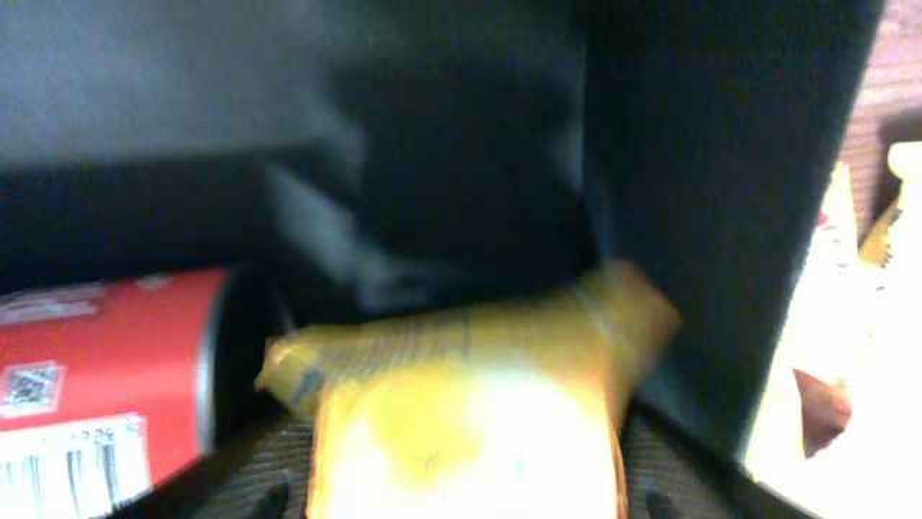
The straight-line distance between the gripper tips and the packet at pixel (476, 394) is 0.9 inches.
The red can lies roughly 2.4 inches from the fingertips.
